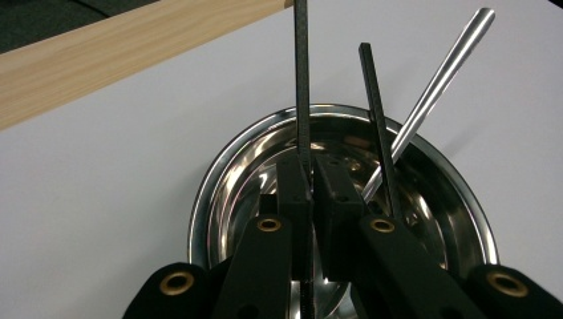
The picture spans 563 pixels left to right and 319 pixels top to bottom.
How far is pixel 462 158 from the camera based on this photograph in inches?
8.44

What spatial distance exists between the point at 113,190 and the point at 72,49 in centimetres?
15.2

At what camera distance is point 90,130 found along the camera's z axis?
0.19 metres

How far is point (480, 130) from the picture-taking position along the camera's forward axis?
0.23 meters

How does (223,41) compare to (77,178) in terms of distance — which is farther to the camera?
(223,41)

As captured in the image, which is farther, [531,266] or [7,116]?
[7,116]

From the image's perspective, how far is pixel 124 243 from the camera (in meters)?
0.16

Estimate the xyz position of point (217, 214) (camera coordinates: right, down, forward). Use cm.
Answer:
(-2.8, 2.4, 12.4)

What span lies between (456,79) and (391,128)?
0.486 feet

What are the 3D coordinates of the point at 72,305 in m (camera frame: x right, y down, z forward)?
(-0.105, 0.073, 0.144)

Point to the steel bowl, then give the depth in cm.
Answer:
(219, 193), 12.8 cm

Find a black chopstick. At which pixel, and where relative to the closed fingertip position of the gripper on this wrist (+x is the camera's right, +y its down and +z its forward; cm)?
(300, 80), offset (-0.2, -4.1, 0.7)

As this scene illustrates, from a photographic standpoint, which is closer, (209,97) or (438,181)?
(438,181)

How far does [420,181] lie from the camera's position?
15.5cm

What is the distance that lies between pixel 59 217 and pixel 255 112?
0.14 meters

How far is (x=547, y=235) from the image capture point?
194 millimetres

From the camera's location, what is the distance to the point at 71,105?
19.6 centimetres

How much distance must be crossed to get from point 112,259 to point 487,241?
0.614 ft

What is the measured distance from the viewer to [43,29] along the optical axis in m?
1.08
